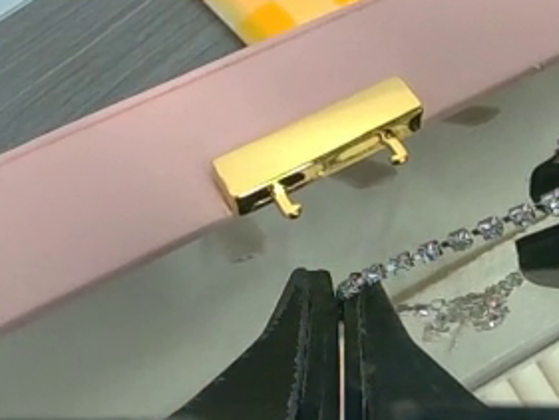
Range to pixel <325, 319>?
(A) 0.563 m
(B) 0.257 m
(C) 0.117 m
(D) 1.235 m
C

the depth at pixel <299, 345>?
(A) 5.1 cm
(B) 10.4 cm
B

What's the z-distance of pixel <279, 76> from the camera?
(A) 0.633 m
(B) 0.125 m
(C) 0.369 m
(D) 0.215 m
B

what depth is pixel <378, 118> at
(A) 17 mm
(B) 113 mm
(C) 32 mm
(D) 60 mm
B

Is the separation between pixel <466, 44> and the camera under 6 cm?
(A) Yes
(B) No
B

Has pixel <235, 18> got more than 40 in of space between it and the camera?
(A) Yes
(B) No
B

